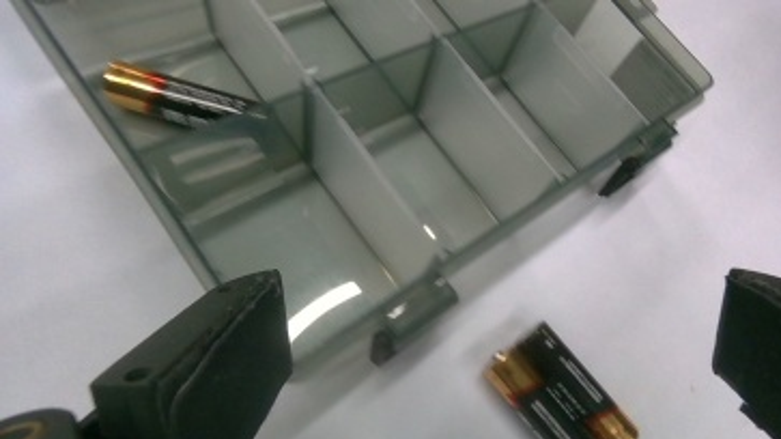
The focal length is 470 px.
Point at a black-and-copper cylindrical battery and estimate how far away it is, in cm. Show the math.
Position in the image: (147, 91)
Edges: (170, 121), (182, 80)
Span in pixels = √((182 - 170)² + (121 - 80)²) = 43 px
Actual span ≈ 1.4 cm
Distance = focal length · actual span / span in pixels = 470 · 1.4 / 43 = 15.3 cm
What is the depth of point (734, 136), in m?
0.25
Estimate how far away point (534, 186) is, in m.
0.16
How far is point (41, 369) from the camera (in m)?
0.12
